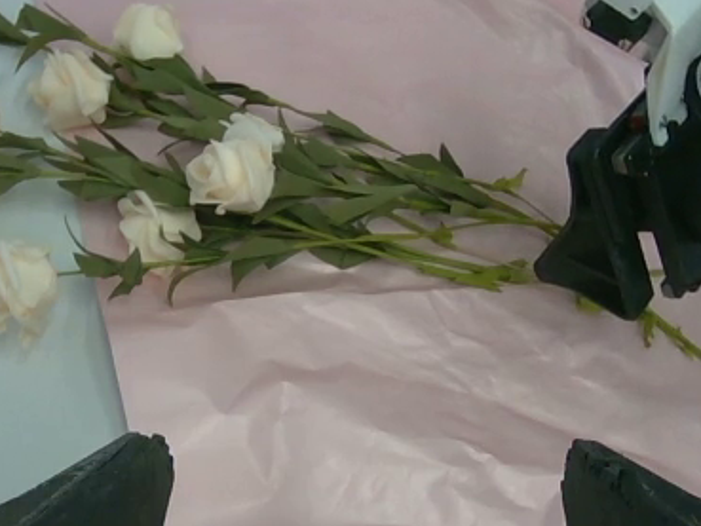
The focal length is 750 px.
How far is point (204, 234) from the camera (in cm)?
39.4
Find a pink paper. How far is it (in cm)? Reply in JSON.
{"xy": [371, 422], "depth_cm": 38.3}
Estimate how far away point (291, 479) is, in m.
0.360
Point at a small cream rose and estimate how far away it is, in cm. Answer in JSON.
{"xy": [147, 29], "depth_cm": 41.7}
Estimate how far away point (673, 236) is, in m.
0.344
